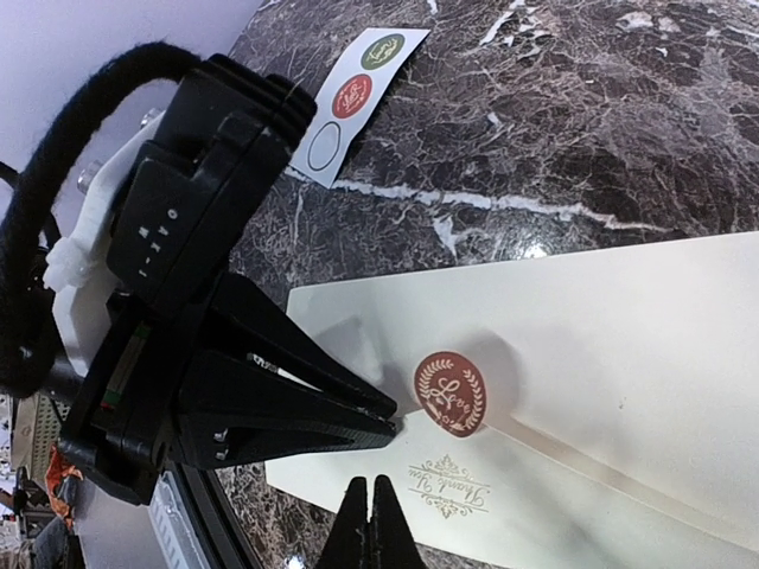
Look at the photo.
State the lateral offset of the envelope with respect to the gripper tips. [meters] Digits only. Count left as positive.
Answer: -0.065
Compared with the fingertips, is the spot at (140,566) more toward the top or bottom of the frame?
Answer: bottom
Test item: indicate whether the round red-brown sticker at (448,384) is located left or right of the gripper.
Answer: right
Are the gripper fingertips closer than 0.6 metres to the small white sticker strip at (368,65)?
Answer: yes
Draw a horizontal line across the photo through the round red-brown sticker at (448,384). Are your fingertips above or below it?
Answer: below
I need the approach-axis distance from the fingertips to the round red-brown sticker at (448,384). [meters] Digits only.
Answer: 0.042
